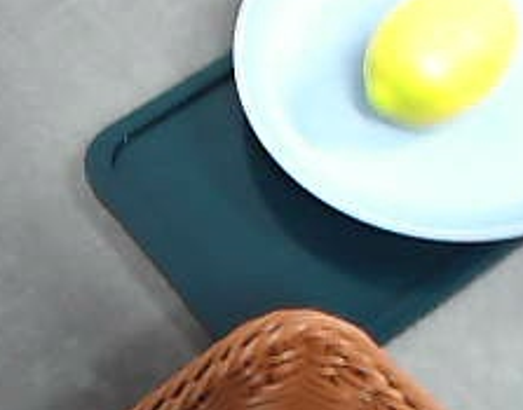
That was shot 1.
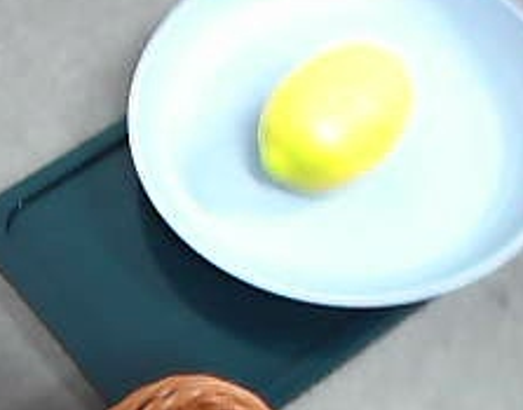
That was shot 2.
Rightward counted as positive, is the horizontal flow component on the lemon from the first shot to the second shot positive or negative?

Negative

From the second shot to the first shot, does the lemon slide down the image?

No

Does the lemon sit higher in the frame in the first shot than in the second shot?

Yes

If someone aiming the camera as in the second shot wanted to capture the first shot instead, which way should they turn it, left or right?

Left

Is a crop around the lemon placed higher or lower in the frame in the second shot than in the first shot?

Lower

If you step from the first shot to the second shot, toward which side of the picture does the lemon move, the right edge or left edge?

Left edge

